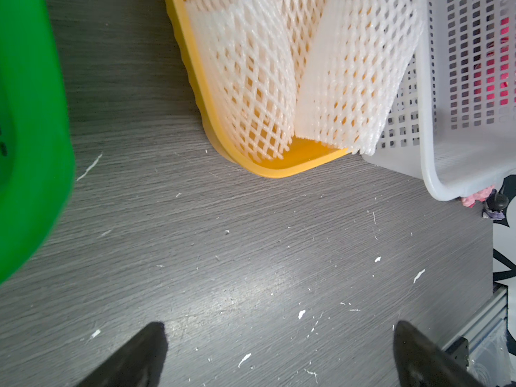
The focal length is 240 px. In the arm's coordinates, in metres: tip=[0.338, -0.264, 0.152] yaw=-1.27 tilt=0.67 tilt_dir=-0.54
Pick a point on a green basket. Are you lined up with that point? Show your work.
Green basket: at (1, 150)
Going straight down, the gripper lands at: (198, 258)
Offset right in the picture ~ -0.118 m
Offset up in the picture ~ 0.079 m
Picture right, in the arm's axes = (cos(yaw), sin(yaw)) = (cos(-1.27), sin(-1.27)) = (0.296, -0.955)
Picture up, in the arm's axes = (-sin(yaw), cos(yaw)) = (0.955, 0.296)
Move = offset right * picture right + offset up * picture up = -0.118 * (0.296, -0.955) + 0.079 * (0.955, 0.296) = (0.041, 0.136) m
New position = tip + move = (0.338, -0.264) + (0.041, 0.136) = (0.379, -0.128) m
Length of the move = sqrt(0.041**2 + 0.136**2) = 0.142 m
Lined up (within 0.02 m)? 0.142 >= 0.02, so no
